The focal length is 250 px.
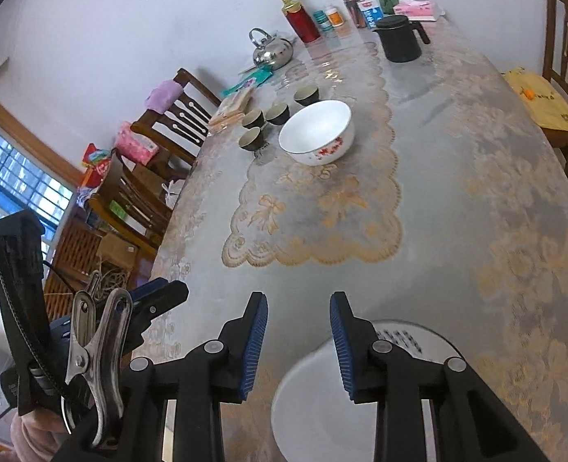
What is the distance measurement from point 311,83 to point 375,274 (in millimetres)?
531

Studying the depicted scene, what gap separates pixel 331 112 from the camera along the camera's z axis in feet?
1.279

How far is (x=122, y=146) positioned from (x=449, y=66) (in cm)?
202.7

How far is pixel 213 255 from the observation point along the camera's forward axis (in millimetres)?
455

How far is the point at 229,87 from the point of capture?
3.942 ft

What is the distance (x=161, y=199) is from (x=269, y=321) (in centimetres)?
173.3

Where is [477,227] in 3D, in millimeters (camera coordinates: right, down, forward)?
(225, -5, 231)

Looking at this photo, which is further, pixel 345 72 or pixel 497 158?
pixel 345 72

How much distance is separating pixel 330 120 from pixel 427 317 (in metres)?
0.341

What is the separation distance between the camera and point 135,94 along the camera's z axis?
1.248 meters

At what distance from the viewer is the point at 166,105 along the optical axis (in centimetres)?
95.5

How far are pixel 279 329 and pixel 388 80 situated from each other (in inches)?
20.40

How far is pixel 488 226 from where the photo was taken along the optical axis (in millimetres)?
223

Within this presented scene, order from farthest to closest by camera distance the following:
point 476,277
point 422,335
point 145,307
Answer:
point 476,277, point 422,335, point 145,307

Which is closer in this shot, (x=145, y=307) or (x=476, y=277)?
(x=145, y=307)

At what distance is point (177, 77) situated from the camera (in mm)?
976

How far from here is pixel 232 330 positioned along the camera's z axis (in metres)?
0.095

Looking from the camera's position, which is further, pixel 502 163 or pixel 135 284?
pixel 135 284

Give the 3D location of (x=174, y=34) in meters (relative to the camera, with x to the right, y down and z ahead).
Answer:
(-0.575, -0.992, 0.897)

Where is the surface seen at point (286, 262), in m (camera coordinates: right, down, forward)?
(0.003, 0.045, 0.357)

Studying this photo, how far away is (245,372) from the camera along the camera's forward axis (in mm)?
77

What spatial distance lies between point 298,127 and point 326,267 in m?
0.251

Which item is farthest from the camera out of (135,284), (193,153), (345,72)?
(135,284)
